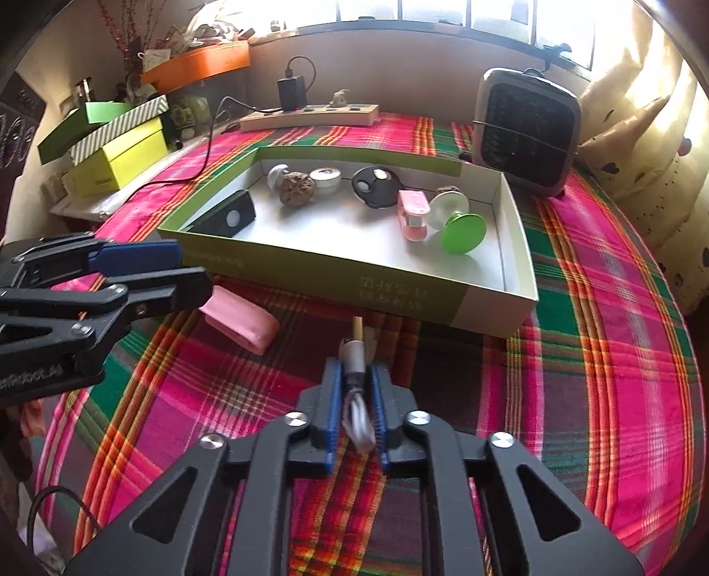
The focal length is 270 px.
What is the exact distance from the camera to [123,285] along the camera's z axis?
0.254 ft

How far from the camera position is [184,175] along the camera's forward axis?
304mm

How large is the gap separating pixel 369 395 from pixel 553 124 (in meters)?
0.29

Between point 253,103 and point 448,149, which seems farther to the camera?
point 253,103

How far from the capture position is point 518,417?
10.8cm

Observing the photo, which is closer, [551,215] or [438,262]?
[438,262]

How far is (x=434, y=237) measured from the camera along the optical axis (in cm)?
18.9

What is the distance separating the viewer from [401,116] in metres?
0.44

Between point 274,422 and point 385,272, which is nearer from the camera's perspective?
point 274,422

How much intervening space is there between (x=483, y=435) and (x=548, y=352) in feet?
0.22

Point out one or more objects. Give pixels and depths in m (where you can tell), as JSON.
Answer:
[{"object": "USB cable", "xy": [355, 361]}, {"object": "green box", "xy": [337, 275], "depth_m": 0.136}]

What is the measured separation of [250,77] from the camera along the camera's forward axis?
1.599ft

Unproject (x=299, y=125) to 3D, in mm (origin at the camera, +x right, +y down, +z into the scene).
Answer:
(-93, -301, 403)

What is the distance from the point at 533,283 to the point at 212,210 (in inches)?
8.36

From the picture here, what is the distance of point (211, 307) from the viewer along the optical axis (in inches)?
5.04

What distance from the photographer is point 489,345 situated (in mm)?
135

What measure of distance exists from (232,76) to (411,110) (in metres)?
0.44

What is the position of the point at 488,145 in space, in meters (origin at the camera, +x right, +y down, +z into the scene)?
(0.143, -0.161, 0.230)
